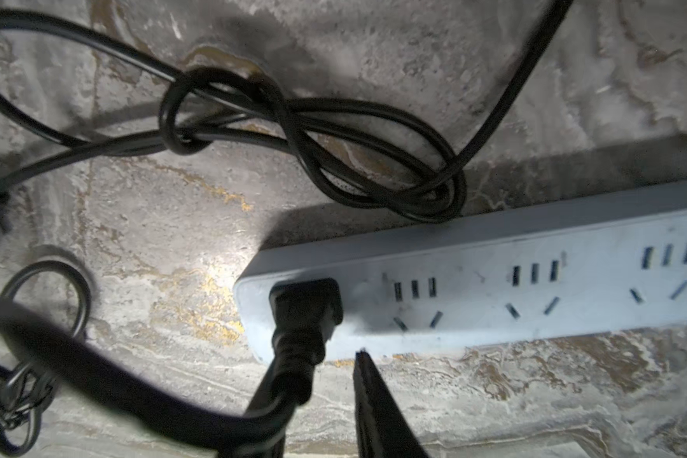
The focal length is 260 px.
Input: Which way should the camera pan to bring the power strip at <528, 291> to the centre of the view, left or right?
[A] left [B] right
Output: B
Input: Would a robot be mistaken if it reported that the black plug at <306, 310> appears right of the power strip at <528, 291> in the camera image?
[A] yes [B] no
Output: A
